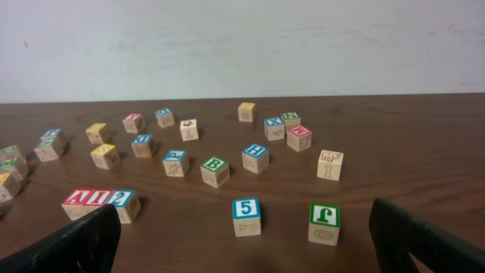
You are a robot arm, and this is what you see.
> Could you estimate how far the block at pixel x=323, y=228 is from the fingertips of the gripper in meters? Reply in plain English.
Distance from the fingertips to the block at pixel x=323, y=228: 0.191 m.
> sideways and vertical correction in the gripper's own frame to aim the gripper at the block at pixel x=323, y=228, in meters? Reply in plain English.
In gripper coordinates, pointing the fingers straight at the block at pixel x=323, y=228 calls for a shift of 0.086 m right and 0.122 m down.
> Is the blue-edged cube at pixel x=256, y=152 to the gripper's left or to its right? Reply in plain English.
The blue-edged cube at pixel x=256, y=152 is positioned to the gripper's right.
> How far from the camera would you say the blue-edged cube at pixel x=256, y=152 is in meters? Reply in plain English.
In this image, the depth of the blue-edged cube at pixel x=256, y=152 is roughly 0.370 m.
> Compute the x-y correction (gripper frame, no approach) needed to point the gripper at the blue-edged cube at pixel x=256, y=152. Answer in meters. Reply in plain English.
The alignment correction needed for the blue-edged cube at pixel x=256, y=152 in the gripper's frame is 0.023 m right and 0.105 m down.
